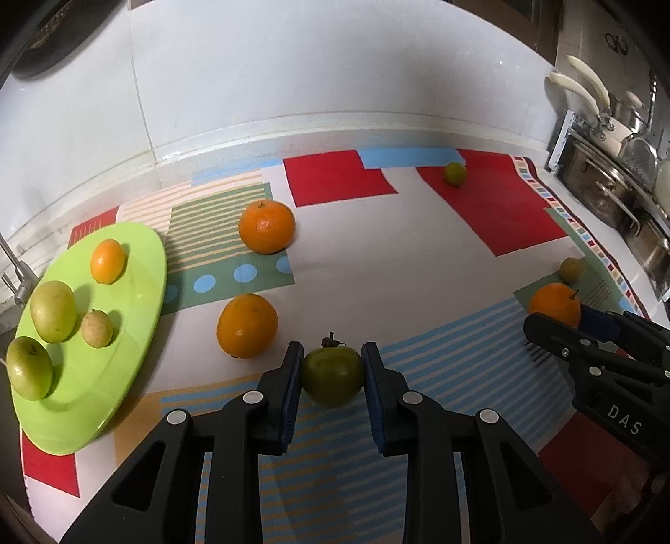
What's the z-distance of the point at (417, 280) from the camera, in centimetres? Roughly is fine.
around 17 centimetres
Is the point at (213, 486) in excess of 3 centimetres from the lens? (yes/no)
yes
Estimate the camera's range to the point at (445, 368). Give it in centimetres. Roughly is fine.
around 13 centimetres
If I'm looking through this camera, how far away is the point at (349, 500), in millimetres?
around 88 millimetres
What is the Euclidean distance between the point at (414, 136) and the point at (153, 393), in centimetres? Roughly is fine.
around 38 centimetres
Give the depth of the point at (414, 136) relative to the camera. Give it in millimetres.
around 285 millimetres
